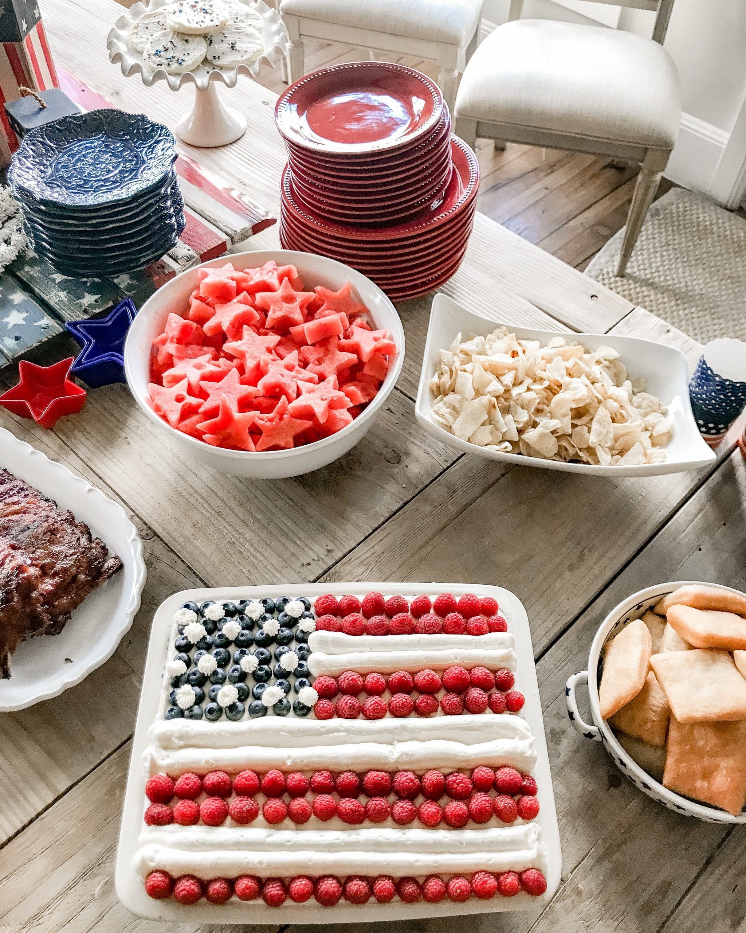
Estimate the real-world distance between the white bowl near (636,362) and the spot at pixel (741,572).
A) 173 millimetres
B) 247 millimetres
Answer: B
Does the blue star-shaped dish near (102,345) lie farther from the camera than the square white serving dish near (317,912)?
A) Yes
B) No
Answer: A
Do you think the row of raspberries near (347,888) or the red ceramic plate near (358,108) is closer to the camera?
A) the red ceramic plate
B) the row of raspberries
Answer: B
